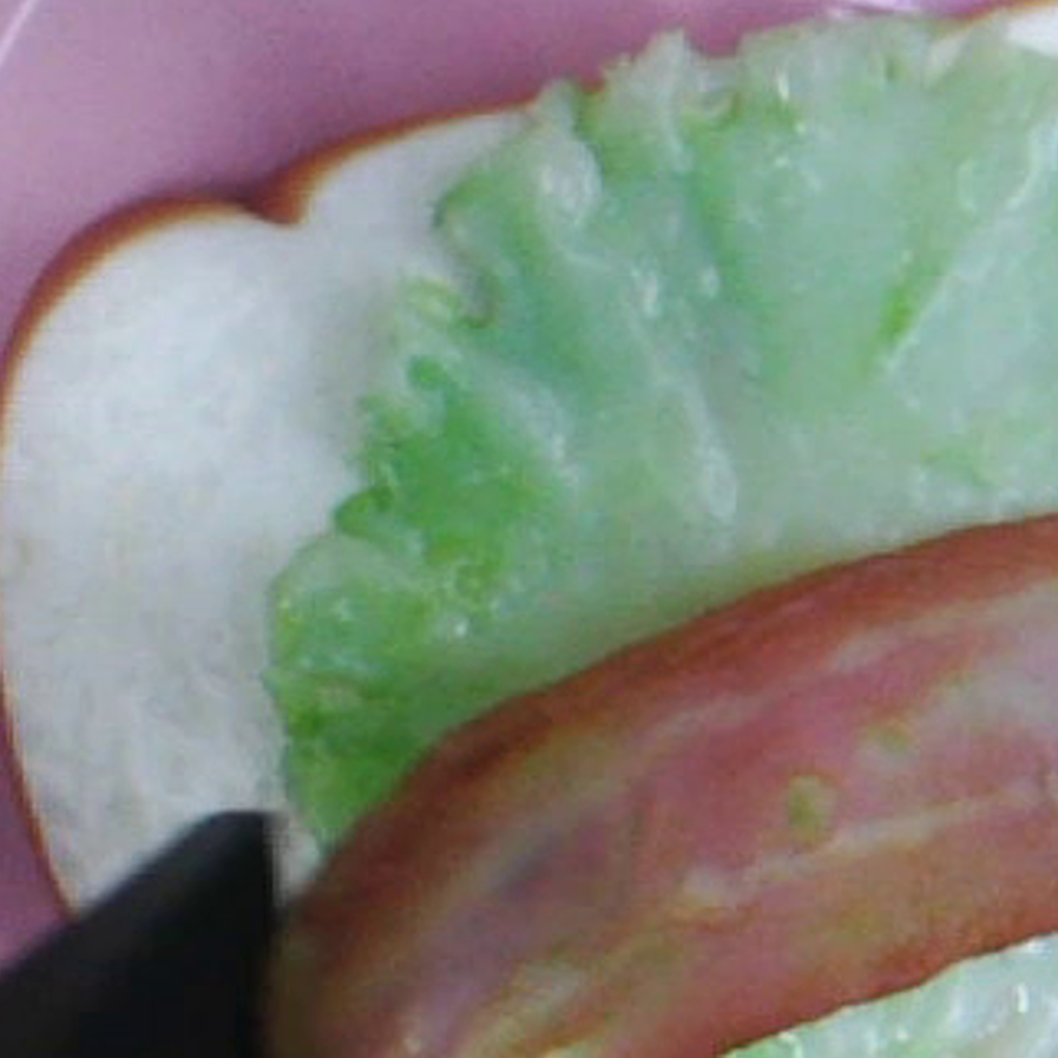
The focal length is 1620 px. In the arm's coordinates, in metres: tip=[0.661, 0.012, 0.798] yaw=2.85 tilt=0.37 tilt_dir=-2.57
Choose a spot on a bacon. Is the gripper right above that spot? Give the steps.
Bacon: at (875, 777)
Spot straight below the gripper: (601, 786)
Gap right in the image ≈ 0.023 m
Gap up in the image ≈ 0.004 m
Image right, in the arm's axes = (cos(yaw), sin(yaw)) = (cos(2.85), sin(2.85)) = (-0.958, 0.287)
Image up, in the arm's axes = (-sin(yaw), cos(yaw)) = (-0.287, -0.958)
Move = gap right · image right + gap up · image up = 0.023 · (-0.958, 0.287) + 0.004 · (-0.287, -0.958) = (-0.023, 0.003) m
Goal = tip + move = (0.661, 0.012) + (-0.023, 0.003) = (0.638, 0.015) m
Length of the move = √((-0.023)² + 0.003²) = 0.023 m
Lined up (within 0.02 m)? 0.023 ≥ 0.02, so no
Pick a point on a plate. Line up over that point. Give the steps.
Plate: at (11, 8)
Spot straight below the gripper: (601, 786)
Gap right in the image ≈ -0.053 m
Gap up in the image ≈ 0.072 m
Image right, in the arm's axes = (cos(yaw), sin(yaw)) = (cos(2.85), sin(2.85)) = (-0.958, 0.287)
Image up, in the arm's axes = (-sin(yaw), cos(yaw)) = (-0.287, -0.958)
Move = gap right · image right + gap up · image up = -0.053 · (-0.958, 0.287) + 0.072 · (-0.287, -0.958) = (0.030, -0.084) m
Goal = tip + move = (0.661, 0.012) + (0.030, -0.084) = (0.691, -0.072) m
Length of the move = √(0.030² + (-0.084)²) = 0.089 m
Lined up already (within 0.02 m)? 0.089 ≥ 0.02, so no
